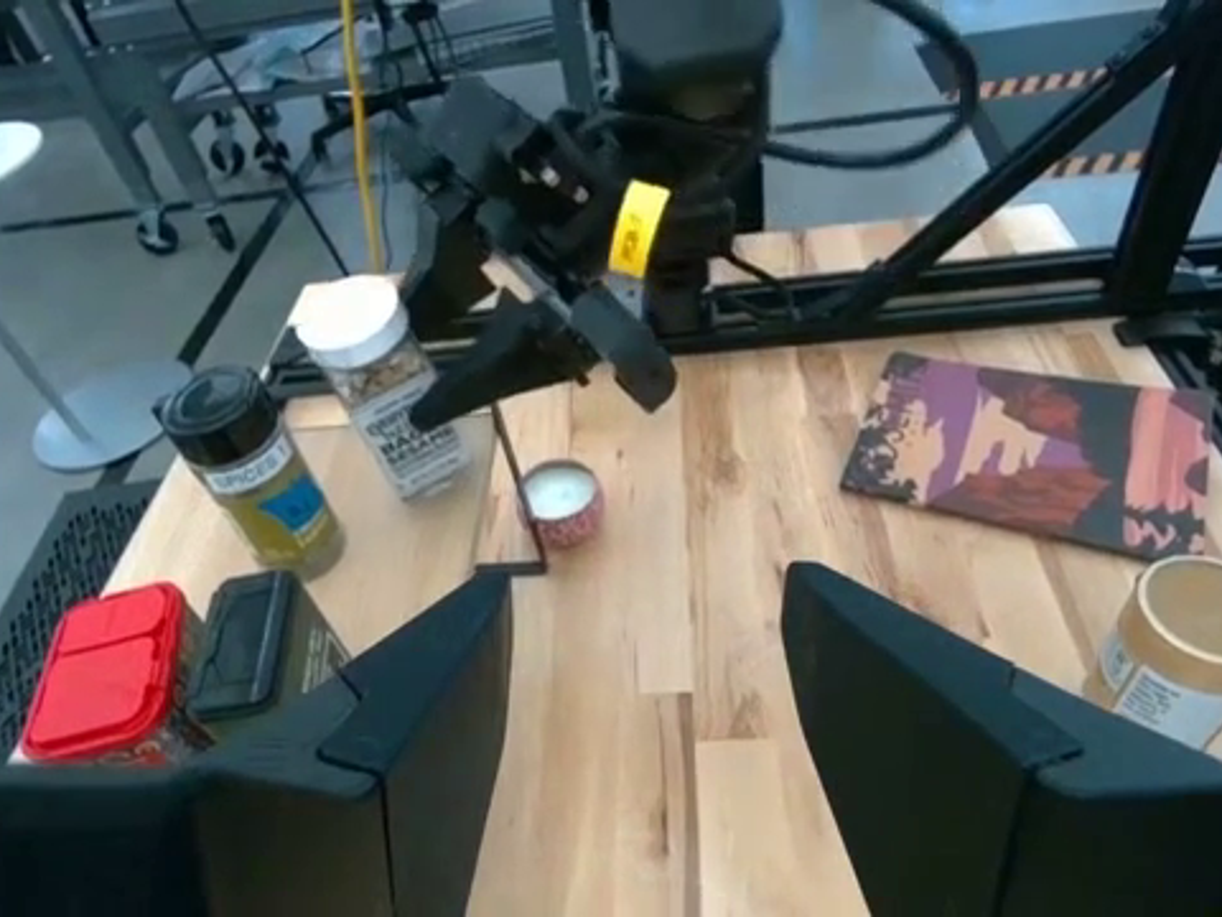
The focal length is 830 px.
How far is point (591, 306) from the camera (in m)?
0.325
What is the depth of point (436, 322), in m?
0.406
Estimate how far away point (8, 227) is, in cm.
300.1
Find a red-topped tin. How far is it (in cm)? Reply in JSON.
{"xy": [105, 709], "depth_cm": 27.5}
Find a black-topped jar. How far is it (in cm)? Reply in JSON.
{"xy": [220, 416], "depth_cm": 34.3}
